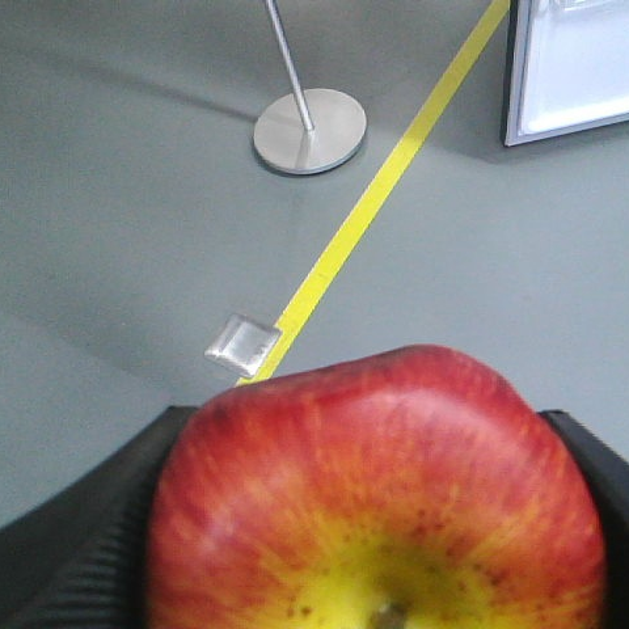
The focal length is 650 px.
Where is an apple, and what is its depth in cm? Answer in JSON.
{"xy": [388, 490], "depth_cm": 9.0}
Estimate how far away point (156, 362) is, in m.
1.29
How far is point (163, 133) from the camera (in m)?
1.68
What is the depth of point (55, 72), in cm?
189.1
